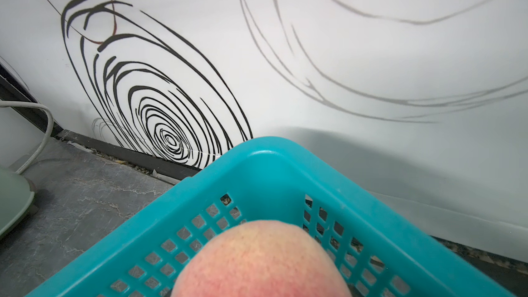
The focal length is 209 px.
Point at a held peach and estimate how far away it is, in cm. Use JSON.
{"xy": [262, 280], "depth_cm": 6.3}
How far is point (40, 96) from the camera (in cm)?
46.2
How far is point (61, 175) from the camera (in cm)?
36.6
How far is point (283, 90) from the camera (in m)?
0.18
